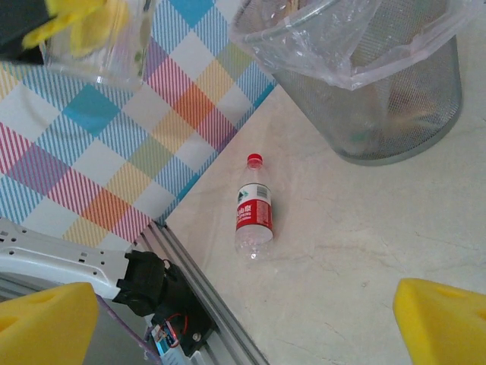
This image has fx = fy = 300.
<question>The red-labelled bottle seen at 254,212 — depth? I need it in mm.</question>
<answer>504 mm</answer>
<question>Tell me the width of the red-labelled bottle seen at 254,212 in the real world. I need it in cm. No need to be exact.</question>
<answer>6 cm</answer>
